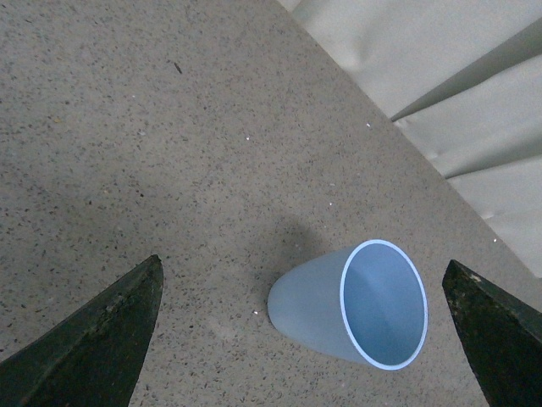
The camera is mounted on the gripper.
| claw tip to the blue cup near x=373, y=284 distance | 17.4 cm |
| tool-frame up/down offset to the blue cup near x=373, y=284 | down by 10.9 cm |
